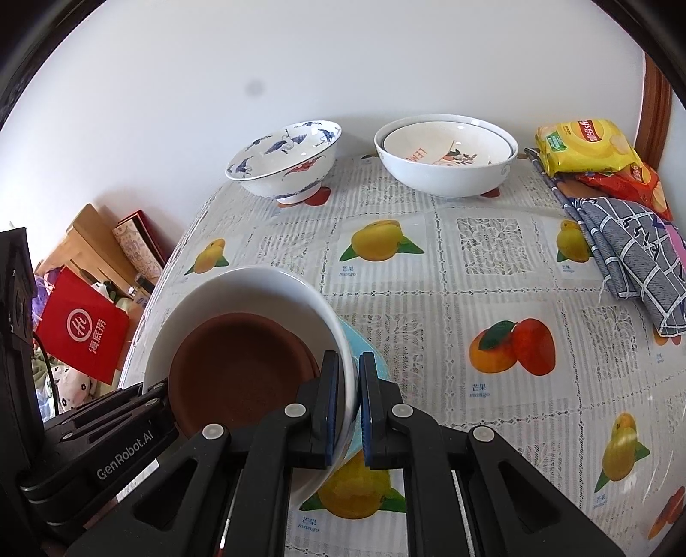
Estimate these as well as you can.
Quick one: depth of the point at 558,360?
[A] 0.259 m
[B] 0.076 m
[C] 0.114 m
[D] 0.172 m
D
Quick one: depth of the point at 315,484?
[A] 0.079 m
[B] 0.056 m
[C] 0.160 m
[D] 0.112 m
A
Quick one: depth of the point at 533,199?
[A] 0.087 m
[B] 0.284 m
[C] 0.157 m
B
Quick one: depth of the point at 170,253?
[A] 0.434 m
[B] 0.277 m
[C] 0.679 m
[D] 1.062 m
C
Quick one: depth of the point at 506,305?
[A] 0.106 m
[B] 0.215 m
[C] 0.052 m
B
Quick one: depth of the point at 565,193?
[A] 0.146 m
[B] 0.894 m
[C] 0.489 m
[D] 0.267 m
D
